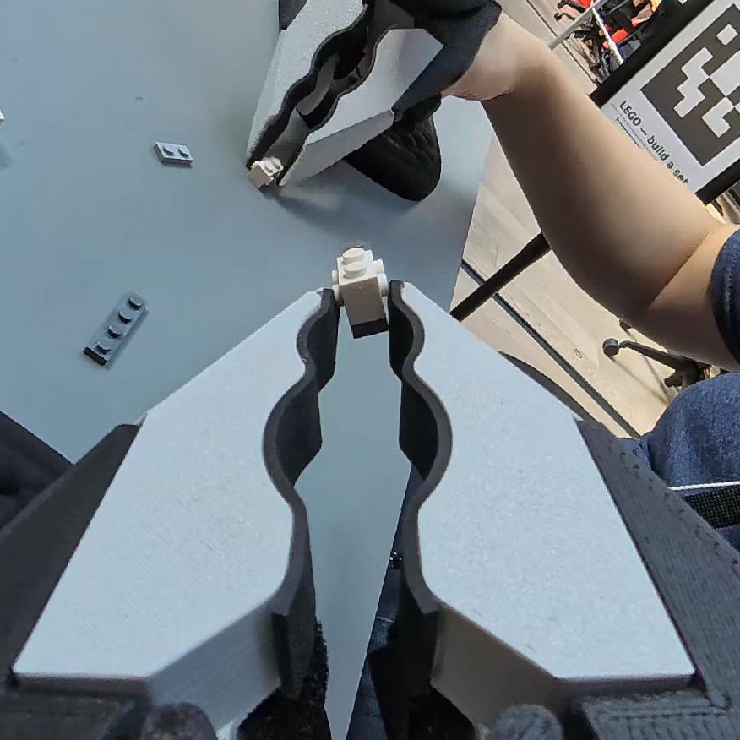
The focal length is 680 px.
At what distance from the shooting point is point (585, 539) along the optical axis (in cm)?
7.8

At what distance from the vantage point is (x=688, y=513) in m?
0.08

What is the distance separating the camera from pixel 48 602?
0.07m

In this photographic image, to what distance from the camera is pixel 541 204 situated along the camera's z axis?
18.20 inches

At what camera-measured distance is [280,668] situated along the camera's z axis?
0.07 meters

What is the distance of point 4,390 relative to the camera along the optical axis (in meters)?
0.19

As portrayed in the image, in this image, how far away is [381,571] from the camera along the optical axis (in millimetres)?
262

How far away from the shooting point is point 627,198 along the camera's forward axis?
444 mm
